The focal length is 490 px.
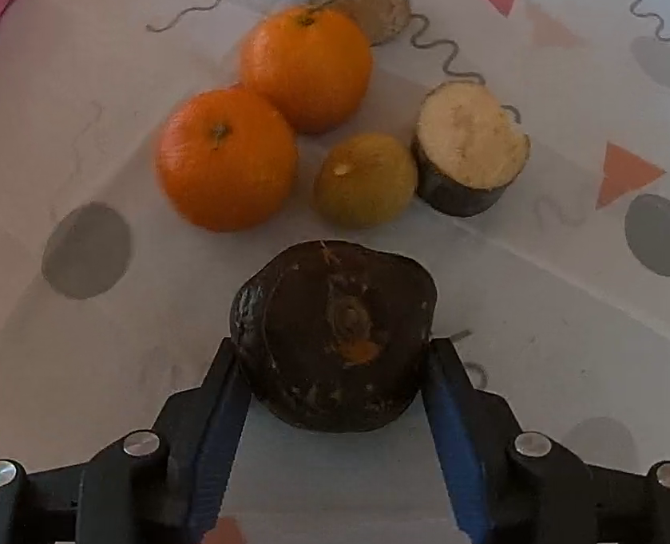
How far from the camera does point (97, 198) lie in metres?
0.15

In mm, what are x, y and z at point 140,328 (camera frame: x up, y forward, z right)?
(-17, 133, -56)

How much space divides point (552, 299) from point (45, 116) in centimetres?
18.7

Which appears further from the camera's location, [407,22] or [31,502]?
[407,22]

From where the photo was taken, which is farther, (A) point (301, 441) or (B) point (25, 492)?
(A) point (301, 441)

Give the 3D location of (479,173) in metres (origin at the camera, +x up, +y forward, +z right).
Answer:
(0.026, 0.126, 0.039)

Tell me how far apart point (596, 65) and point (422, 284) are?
12.6cm

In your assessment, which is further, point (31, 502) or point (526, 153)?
point (526, 153)

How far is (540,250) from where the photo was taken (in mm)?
140

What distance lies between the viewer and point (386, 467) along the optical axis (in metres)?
0.12

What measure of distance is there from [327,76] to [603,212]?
0.10 meters

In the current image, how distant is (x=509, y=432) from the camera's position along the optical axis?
0.272ft

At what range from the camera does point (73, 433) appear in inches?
4.83

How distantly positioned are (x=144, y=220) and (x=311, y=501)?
0.10 m

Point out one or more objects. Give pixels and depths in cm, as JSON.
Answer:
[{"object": "dark brown fruit", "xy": [336, 335], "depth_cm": 10.7}, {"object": "yellowish fruit", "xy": [364, 178], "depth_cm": 12.8}]

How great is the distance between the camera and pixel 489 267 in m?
0.14

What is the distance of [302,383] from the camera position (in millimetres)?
105

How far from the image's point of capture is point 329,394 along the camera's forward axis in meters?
0.10
